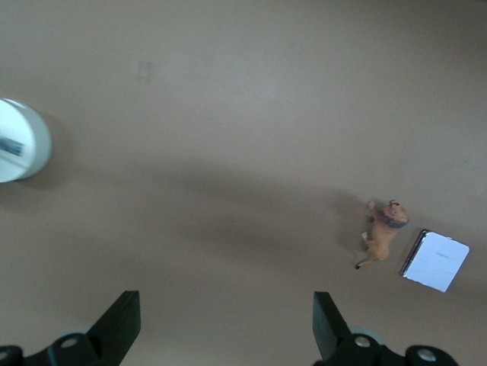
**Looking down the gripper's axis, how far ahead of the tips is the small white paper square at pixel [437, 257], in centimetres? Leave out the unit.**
30

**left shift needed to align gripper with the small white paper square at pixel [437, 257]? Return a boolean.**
false

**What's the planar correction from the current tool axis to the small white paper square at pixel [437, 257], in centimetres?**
32 to the right, then 8 down

